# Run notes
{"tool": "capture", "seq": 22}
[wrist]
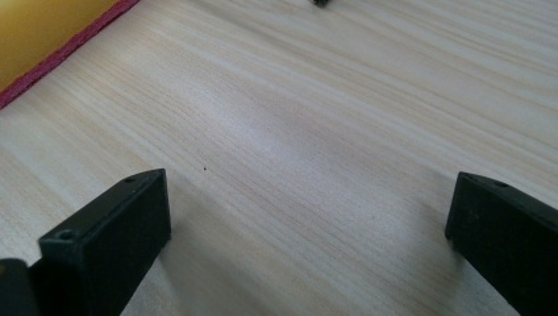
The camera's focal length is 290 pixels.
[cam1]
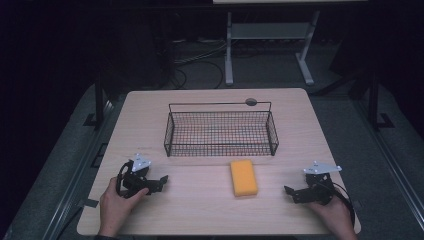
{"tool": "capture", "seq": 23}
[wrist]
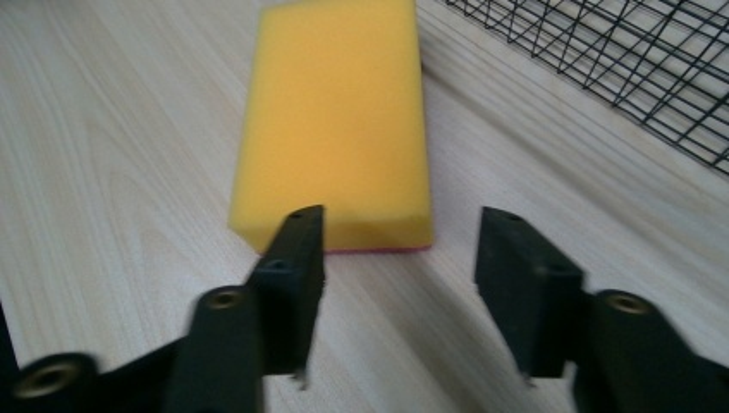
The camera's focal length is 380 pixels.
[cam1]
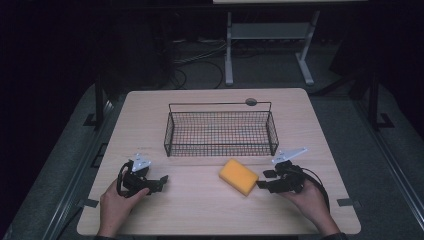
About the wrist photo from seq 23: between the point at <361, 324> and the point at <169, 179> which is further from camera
point at <169, 179>
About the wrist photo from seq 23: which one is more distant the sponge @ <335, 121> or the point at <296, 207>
sponge @ <335, 121>
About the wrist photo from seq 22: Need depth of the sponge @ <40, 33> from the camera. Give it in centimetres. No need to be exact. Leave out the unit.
12
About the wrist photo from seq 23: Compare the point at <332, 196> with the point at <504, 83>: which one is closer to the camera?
point at <332, 196>
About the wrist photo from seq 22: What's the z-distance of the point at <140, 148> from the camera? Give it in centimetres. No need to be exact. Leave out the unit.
11
